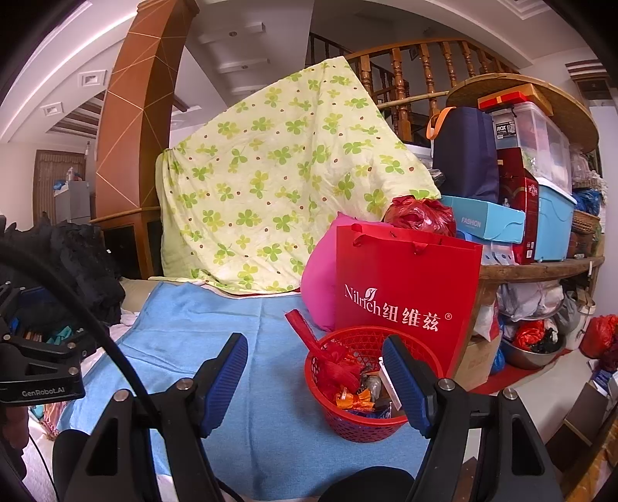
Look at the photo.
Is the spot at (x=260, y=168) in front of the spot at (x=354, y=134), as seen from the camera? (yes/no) No.
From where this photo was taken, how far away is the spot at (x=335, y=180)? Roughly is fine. 946 mm.
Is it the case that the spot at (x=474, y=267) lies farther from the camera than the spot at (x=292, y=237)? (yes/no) No.
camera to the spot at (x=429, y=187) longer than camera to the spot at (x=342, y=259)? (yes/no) Yes.
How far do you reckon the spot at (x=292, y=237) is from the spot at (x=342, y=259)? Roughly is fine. 706 mm.
